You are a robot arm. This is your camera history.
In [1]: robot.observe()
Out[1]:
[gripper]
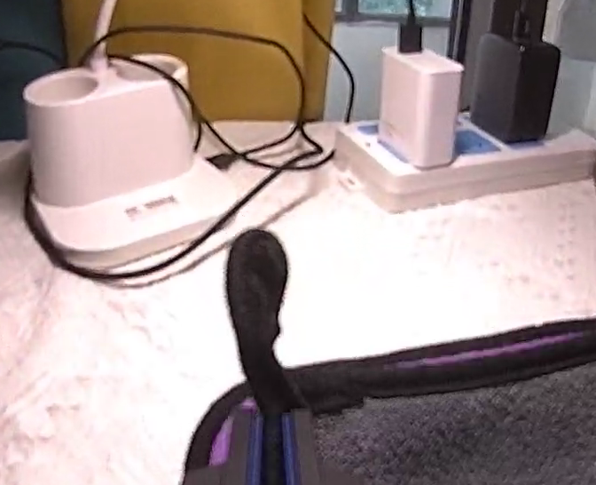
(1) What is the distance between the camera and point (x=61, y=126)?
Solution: 24.8cm.
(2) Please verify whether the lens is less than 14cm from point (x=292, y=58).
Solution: No.
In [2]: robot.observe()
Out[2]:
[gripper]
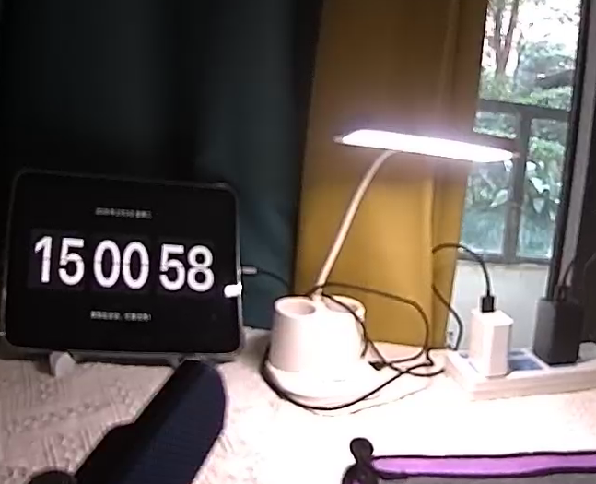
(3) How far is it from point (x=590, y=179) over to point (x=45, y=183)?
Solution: 65.5cm.
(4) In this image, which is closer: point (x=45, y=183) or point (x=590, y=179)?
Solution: Point (x=45, y=183).
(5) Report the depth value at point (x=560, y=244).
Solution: 71.2cm.
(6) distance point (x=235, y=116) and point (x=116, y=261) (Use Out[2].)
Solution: 19.3cm.
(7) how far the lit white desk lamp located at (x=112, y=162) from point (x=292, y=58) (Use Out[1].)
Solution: 11.5cm.
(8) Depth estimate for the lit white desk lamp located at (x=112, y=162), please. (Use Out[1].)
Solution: 27.0cm.
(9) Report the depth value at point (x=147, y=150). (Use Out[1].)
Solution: 28.0cm.
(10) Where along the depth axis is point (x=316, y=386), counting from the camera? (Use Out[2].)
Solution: 51.8cm.
